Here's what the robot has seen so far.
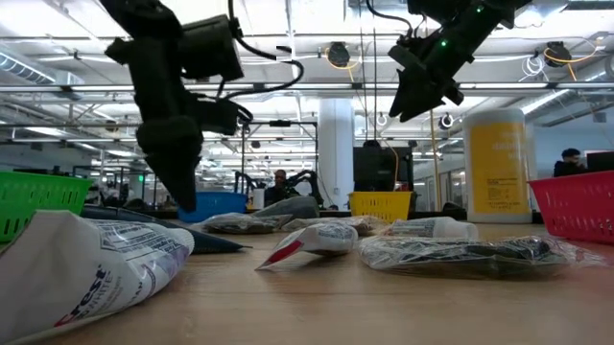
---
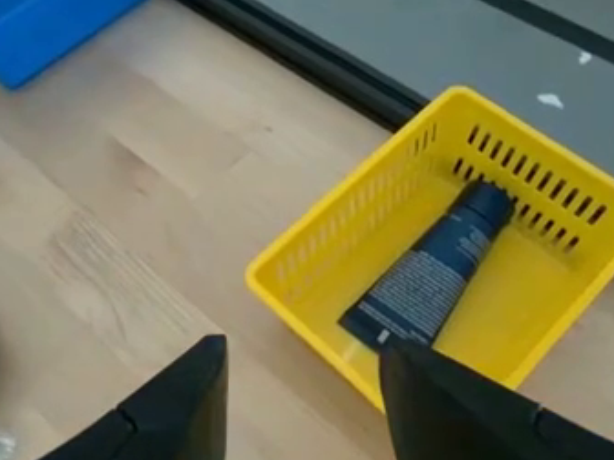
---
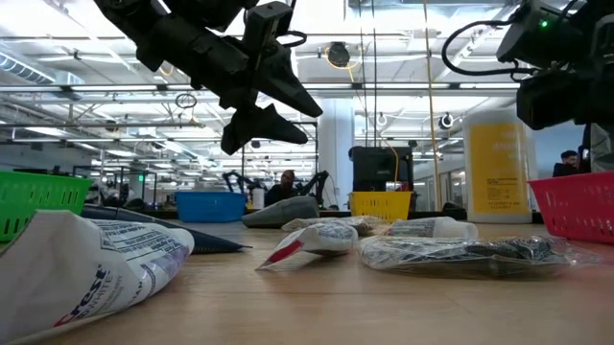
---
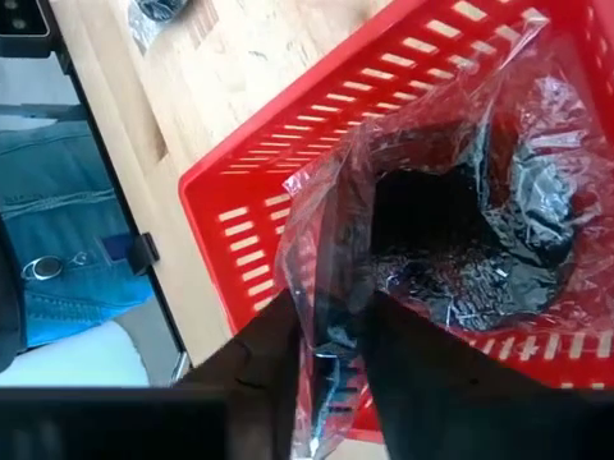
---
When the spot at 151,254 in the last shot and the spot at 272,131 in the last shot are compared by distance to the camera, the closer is the spot at 272,131 in the last shot.
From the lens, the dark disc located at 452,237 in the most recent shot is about 5.2in away.
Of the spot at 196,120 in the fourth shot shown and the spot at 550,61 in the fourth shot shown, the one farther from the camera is the spot at 196,120 in the fourth shot shown.
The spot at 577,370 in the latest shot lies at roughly 4.6in from the camera.
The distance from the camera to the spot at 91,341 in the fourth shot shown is 80.0in.
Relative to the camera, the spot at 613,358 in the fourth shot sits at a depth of 4.4in.
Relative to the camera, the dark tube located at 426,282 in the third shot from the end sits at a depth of 11.8in.
